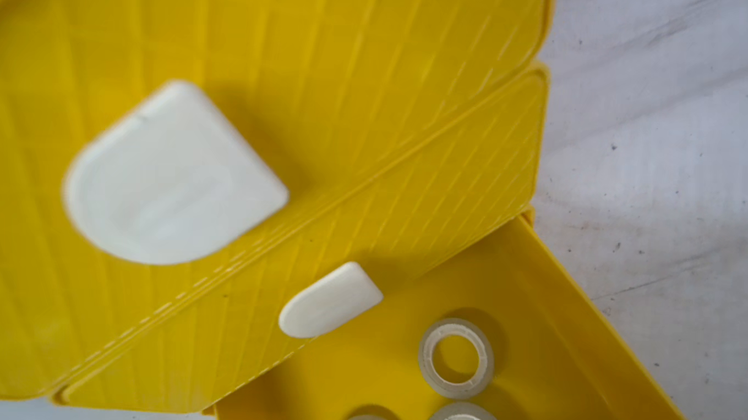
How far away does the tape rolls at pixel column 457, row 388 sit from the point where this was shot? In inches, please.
Maybe 8.1 inches.
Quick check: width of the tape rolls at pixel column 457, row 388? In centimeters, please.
The tape rolls at pixel column 457, row 388: about 4.1 centimeters.
